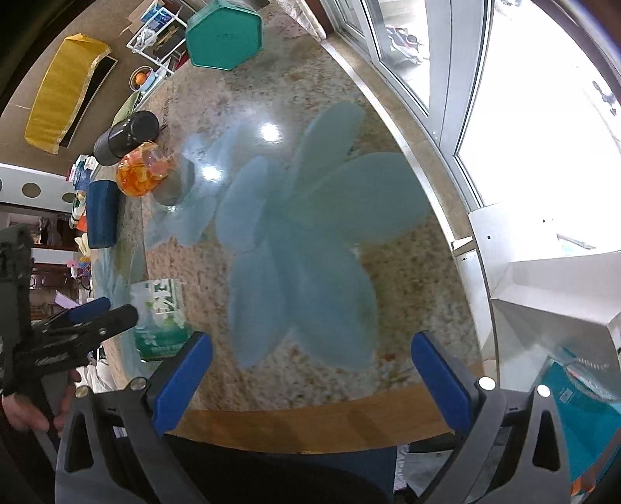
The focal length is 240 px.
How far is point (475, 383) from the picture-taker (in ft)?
0.20

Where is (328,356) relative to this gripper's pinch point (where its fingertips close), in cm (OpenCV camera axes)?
(1.1, 3.0, 3.8)

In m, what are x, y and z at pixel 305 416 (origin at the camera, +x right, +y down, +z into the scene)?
(-0.005, 0.127, 0.173)

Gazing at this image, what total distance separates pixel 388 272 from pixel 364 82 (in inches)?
47.01

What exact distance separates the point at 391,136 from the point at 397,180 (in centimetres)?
3.9

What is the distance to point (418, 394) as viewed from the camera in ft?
0.46

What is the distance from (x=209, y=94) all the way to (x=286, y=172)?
205 mm

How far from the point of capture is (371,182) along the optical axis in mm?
159

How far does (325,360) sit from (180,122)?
1.163ft

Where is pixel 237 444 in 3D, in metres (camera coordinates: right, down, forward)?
(-0.082, 0.198, 0.200)

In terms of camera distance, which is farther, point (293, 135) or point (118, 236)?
point (118, 236)

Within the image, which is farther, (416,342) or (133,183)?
(133,183)

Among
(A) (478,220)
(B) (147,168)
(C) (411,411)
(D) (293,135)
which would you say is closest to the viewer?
(C) (411,411)

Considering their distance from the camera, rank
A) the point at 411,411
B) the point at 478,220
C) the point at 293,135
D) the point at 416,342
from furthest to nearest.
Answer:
the point at 478,220
the point at 293,135
the point at 411,411
the point at 416,342

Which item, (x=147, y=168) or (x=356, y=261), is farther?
(x=147, y=168)

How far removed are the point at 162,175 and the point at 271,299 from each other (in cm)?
22.2

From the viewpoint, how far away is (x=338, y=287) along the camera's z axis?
0.547 feet

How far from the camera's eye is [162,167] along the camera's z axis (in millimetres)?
242

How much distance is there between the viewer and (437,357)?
8.1cm

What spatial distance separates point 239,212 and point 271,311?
0.301ft

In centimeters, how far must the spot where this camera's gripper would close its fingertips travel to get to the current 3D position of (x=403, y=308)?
6.4

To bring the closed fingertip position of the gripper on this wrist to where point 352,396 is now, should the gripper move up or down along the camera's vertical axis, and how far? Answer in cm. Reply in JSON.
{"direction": "down", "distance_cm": 6.2}

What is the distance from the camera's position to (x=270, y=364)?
186mm

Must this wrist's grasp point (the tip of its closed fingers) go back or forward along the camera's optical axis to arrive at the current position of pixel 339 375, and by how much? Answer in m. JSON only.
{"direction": "forward", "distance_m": 0.035}

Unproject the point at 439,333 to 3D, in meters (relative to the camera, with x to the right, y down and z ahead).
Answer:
(0.087, 0.045, 0.139)

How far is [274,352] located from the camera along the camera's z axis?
18.5cm

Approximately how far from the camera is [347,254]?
16.5cm
